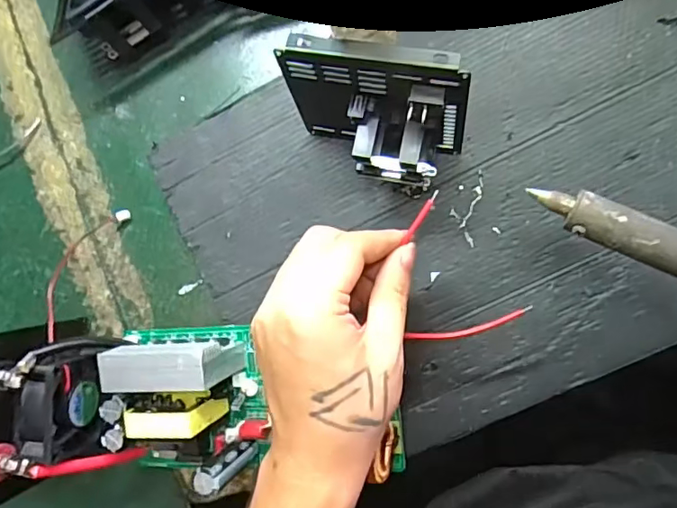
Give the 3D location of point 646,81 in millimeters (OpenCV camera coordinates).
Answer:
(183, -102, 316)

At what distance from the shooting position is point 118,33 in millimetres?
370

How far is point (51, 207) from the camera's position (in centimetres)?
40.1

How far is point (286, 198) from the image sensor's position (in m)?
0.363

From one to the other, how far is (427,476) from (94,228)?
295 mm

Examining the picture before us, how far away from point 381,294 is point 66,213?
0.819 ft

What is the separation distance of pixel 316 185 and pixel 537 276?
0.497ft

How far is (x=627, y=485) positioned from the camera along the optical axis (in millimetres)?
356

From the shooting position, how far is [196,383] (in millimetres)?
312

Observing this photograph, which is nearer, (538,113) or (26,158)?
(538,113)

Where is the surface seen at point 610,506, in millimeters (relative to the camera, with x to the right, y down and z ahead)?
(166, 154, 327)

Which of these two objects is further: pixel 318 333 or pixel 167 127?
pixel 167 127

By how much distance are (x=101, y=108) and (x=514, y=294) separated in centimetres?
30.6

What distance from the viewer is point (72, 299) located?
1.317 feet

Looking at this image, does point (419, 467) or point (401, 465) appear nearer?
point (401, 465)

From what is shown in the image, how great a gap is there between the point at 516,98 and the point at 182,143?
219 mm

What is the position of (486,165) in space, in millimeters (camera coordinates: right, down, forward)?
(92, -55, 336)

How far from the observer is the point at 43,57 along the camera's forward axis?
15.70 inches

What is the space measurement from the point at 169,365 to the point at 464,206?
0.198 meters

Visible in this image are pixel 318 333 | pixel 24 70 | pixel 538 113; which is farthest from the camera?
pixel 24 70

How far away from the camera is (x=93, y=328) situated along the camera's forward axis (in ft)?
1.299

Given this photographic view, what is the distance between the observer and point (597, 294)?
12.70 inches

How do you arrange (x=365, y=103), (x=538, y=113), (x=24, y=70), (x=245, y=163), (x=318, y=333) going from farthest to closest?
1. (x=24, y=70)
2. (x=245, y=163)
3. (x=538, y=113)
4. (x=365, y=103)
5. (x=318, y=333)
